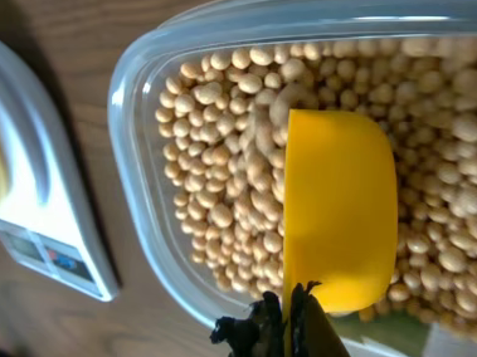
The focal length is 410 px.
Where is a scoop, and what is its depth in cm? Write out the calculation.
Location: (341, 200)
Edges: (339, 312), (342, 111)
Apparent size = sqrt((342 - 339)**2 + (312 - 111)**2) = 201 px
Real size ~ 5.9 cm
Distance = focal length * real size / apparent size = 410 * 5.9 / 201 = 12.0 cm
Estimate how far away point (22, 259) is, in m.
0.40
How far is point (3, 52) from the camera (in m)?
0.27
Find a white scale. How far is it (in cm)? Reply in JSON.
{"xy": [42, 220], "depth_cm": 32.7}
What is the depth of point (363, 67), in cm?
11.8
